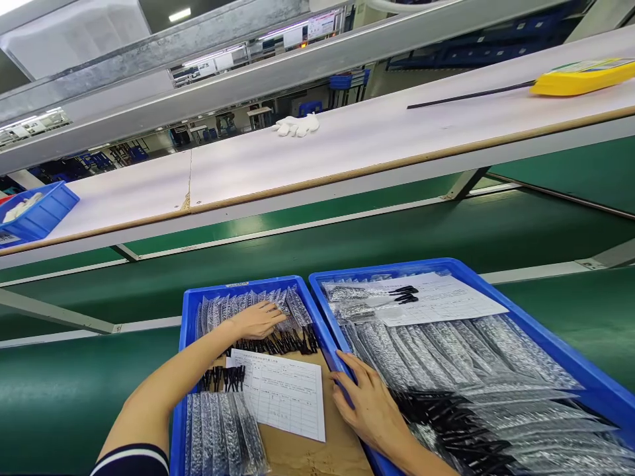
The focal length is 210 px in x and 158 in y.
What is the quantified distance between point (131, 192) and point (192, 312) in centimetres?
48.1

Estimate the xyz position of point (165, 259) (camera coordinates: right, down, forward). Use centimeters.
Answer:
(-69.5, 14.4, 82.4)

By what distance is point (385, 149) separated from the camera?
1.276 ft

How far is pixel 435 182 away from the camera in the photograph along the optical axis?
1873 mm

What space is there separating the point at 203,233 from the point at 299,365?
877 mm

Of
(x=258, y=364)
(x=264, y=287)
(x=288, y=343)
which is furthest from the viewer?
(x=264, y=287)

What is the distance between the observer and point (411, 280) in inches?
29.02

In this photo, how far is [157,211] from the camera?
10.45 inches

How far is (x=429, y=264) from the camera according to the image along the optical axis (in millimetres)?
762

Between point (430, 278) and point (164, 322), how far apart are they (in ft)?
2.873

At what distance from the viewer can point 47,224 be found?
21.3 centimetres

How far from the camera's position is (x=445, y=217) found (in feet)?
4.316

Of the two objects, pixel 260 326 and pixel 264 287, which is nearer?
pixel 260 326

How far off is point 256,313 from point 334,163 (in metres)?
0.451

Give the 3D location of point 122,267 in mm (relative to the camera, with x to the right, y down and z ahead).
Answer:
(-950, 210, 782)

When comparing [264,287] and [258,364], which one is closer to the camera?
[258,364]

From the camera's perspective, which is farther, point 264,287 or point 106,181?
point 264,287

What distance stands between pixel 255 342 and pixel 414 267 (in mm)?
517

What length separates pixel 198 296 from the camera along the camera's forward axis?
1.848 ft

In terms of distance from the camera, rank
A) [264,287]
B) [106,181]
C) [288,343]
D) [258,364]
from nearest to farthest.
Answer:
[106,181]
[258,364]
[288,343]
[264,287]

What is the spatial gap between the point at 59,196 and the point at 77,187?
0.177m

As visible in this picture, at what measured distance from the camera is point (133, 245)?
944 mm

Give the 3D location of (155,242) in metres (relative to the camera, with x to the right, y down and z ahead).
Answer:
(-0.932, 0.036, 1.008)
